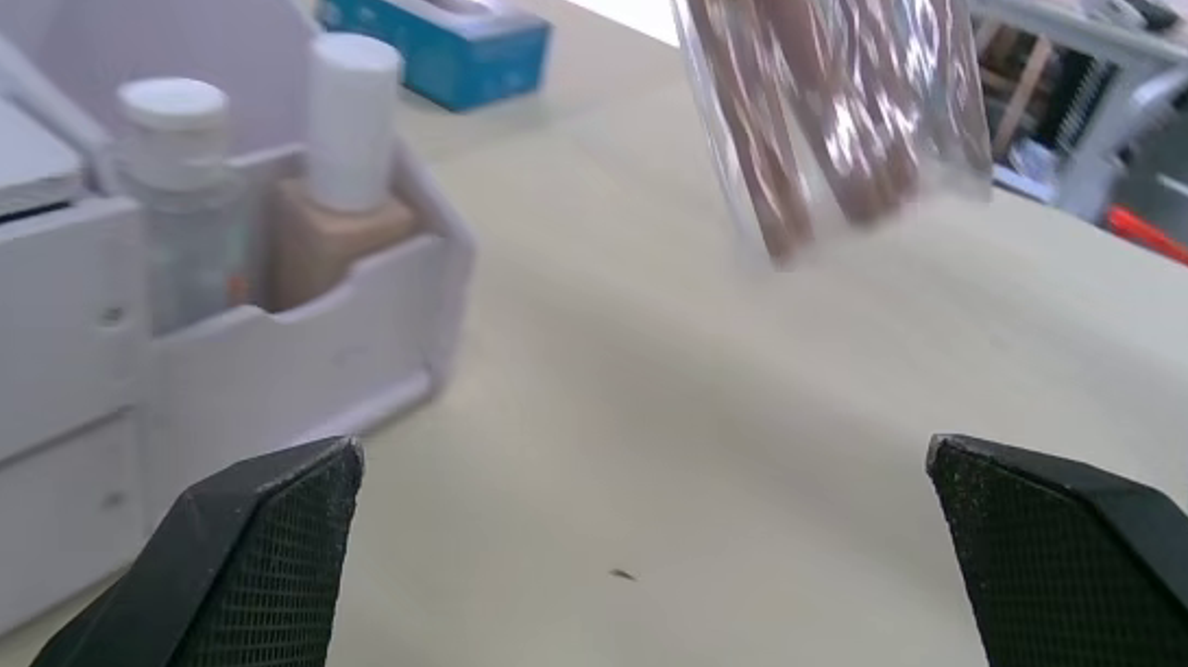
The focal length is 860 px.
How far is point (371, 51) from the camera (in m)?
0.237
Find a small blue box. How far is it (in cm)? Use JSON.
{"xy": [476, 51], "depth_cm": 49.4}
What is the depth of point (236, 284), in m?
0.233
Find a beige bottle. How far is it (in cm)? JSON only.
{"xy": [341, 214], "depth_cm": 25.1}
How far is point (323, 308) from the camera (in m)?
0.242
